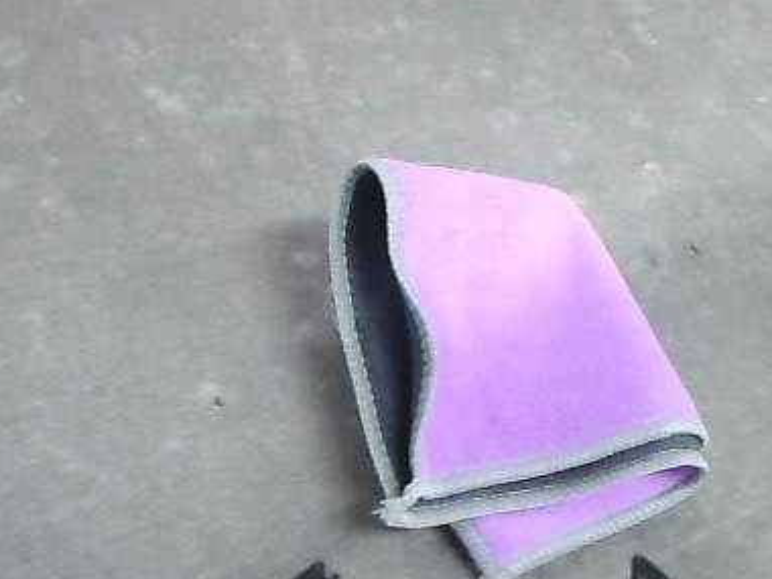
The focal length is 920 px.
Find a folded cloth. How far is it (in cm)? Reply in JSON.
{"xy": [515, 362], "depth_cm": 31.9}
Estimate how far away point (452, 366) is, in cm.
30.8
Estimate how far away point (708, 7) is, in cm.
51.5
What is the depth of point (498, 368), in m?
0.316
